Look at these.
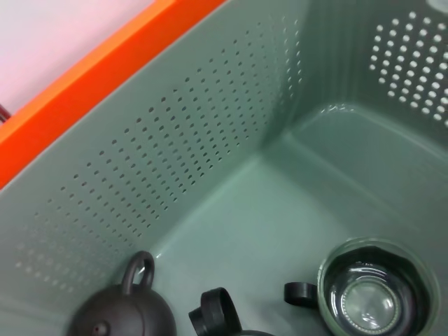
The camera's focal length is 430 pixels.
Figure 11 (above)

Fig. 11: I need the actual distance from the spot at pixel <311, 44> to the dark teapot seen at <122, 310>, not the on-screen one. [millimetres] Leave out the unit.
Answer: 241
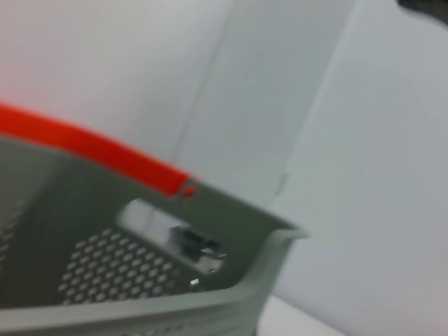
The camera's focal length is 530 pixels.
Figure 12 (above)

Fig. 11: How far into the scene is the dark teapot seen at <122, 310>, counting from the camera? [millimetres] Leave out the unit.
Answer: 303
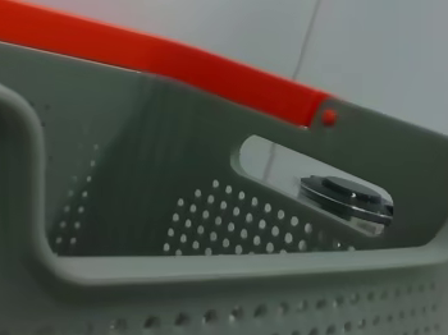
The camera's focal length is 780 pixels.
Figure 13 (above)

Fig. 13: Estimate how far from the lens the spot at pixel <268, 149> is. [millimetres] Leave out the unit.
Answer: 653
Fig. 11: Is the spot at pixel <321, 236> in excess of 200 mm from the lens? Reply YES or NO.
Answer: YES
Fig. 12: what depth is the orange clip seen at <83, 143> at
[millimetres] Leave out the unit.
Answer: 479
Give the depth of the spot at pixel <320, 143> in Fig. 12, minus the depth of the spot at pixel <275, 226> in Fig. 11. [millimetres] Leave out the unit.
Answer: 619
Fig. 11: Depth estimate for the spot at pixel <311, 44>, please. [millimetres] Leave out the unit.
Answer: 328
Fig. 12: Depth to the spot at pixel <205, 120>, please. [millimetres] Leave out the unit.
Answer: 689
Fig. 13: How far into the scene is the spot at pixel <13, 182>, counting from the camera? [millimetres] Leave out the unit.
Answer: 146
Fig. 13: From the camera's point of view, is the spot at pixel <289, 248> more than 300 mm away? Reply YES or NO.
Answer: YES
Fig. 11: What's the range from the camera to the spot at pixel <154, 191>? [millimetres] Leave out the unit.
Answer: 322
